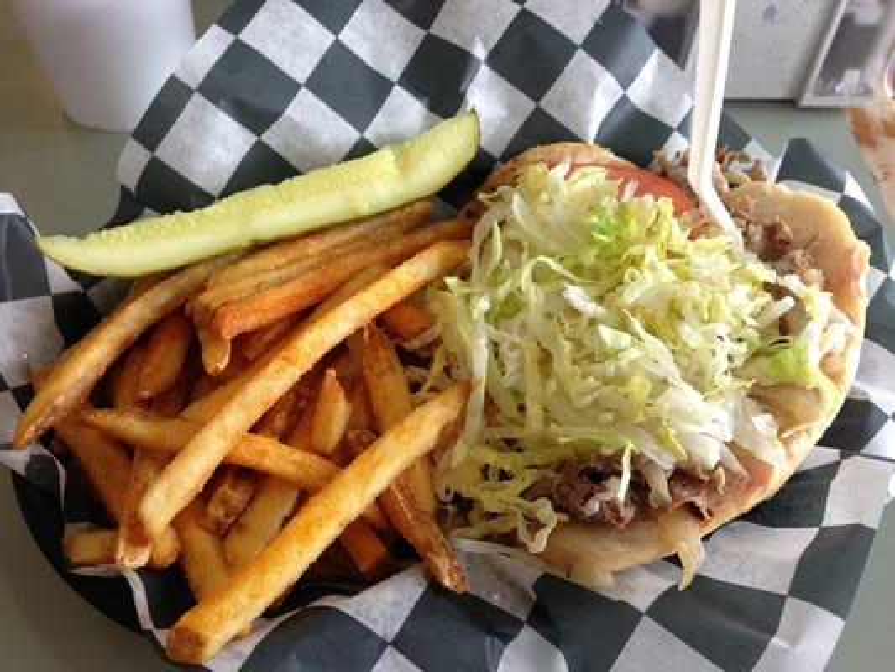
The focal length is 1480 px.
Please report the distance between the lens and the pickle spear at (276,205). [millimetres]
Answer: 437 mm
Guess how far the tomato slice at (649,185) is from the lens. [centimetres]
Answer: 46.6 cm
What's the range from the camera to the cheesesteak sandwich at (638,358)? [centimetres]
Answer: 40.4 cm
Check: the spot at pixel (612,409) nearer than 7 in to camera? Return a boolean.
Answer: false
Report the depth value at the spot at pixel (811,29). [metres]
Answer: 0.567 m
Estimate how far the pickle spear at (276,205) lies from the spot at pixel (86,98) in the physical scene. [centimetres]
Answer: 16.1 cm
